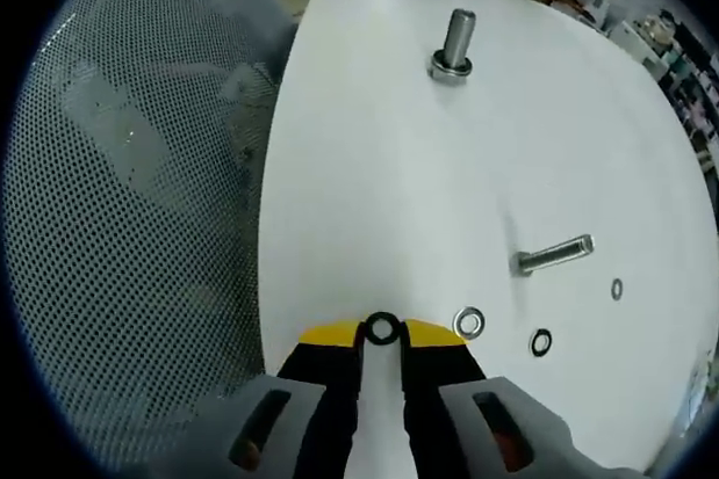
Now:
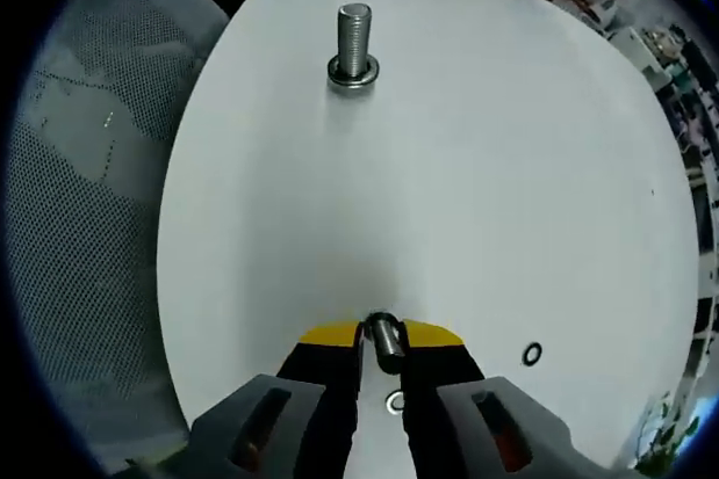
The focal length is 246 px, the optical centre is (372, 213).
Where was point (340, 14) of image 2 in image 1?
[454, 14]
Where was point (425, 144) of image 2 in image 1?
[515, 123]
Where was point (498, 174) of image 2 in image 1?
[565, 147]
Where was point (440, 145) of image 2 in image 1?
[524, 125]
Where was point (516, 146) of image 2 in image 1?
[569, 128]
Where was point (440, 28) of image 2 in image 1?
[492, 39]
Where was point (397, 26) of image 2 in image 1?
hidden
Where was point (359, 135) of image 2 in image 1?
[467, 114]
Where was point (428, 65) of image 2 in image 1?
[495, 67]
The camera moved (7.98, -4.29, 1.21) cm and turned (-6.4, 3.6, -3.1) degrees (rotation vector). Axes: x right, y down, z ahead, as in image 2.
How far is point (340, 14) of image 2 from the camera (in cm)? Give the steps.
Same point in image 1: (454, 14)
Lens distortion: too large to triangulate
Depth ≈ 10.4 cm
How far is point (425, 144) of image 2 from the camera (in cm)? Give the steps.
Same point in image 1: (515, 123)
Lens distortion: too large to triangulate
Depth ≈ 16.1 cm
